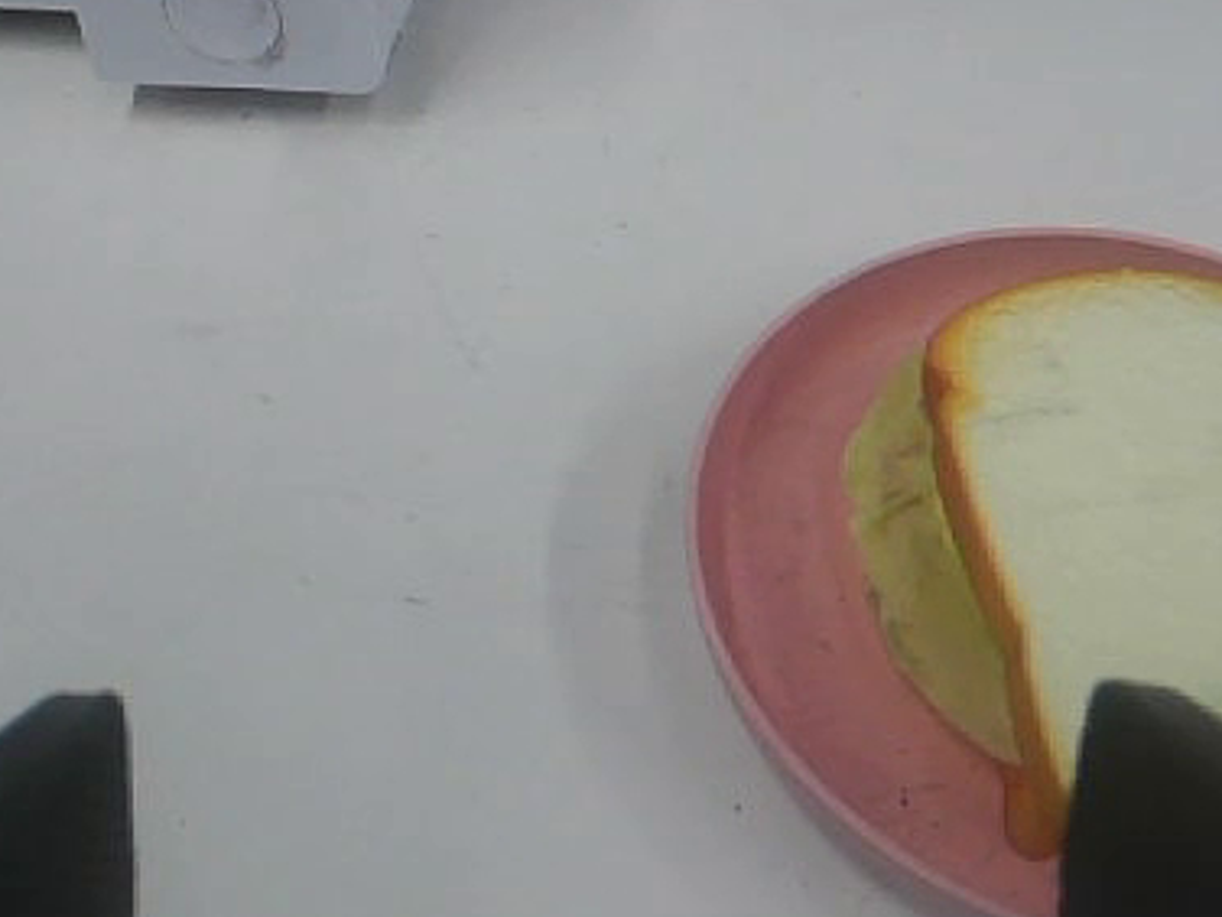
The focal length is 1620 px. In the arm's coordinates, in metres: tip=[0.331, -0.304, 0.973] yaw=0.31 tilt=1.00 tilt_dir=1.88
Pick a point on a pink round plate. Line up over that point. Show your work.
Pink round plate: at (771, 580)
Going straight down, the gripper lands: below the picture
Error right in the picture ≈ 0.050 m
Error up in the picture ≈ 0.157 m
Picture right, in the arm's axes = (cos(yaw), sin(yaw)) = (cos(0.31), sin(0.31)) = (0.952, 0.305)
Picture up, in the arm's axes = (-sin(yaw), cos(yaw)) = (-0.305, 0.952)
Move = error right × picture right + error up × picture up = 0.050 × (0.952, 0.305) + 0.157 × (-0.305, 0.952) = (0.000, 0.165) m
Goal = tip + move = (0.331, -0.304) + (0.000, 0.165) = (0.331, -0.139) m
Distance to move = √(0.000² + 0.165²) = 0.165 m
Already lined up (within 0.02 m)? 0.165 ≥ 0.02, so no
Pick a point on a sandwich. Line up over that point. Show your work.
Sandwich: at (1204, 560)
Going straight down, the gripper lands: below the picture
Error right in the picture ≈ 0.139 m
Error up in the picture ≈ 0.136 m
Picture right, in the arm's axes = (cos(yaw), sin(yaw)) = (cos(0.31), sin(0.31)) = (0.952, 0.305)
Picture up, in the arm's axes = (-sin(yaw), cos(yaw)) = (-0.305, 0.952)
Move = error right × picture right + error up × picture up = 0.139 × (0.952, 0.305) + 0.136 × (-0.305, 0.952) = (0.091, 0.172) m
Goal = tip + move = (0.331, -0.304) + (0.091, 0.172) = (0.422, -0.132) m
Distance to move = √(0.091² + 0.172²) = 0.195 m
Already lined up (within 0.02 m)? 0.195 ≥ 0.02, so no
